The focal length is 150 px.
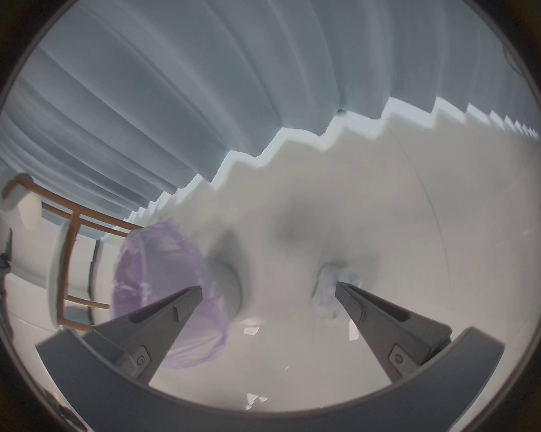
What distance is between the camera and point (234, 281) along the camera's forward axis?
1.131 feet

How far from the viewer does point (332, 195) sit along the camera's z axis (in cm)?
32.2

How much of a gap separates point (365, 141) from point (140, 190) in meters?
0.957

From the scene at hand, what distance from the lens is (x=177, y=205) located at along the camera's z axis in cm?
59.1

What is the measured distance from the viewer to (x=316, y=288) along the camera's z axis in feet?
0.894

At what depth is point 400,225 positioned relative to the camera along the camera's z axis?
237 mm

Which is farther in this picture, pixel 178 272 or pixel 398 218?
pixel 398 218

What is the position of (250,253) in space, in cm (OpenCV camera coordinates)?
(-5.0, 9.4, 36.5)

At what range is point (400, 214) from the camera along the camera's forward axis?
242mm

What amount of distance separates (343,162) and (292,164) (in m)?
0.141

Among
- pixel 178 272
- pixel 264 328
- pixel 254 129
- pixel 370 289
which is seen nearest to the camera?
pixel 178 272

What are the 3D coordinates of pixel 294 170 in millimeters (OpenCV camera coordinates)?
(67, -124, 389)

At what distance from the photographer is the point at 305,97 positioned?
28.2cm

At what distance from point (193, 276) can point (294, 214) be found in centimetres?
25.0

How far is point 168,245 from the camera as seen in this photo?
0.187 m

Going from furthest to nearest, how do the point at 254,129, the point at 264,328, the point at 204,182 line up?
the point at 204,182, the point at 254,129, the point at 264,328

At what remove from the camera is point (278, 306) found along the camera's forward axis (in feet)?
0.952

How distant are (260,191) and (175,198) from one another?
1.547ft

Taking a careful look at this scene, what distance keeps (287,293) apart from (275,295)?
0.028 m

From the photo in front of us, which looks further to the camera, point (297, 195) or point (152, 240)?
point (297, 195)

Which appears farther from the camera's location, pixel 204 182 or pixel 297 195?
pixel 204 182

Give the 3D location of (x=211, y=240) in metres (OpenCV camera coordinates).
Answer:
(-0.183, 0.077, 0.434)

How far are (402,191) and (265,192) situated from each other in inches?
13.43
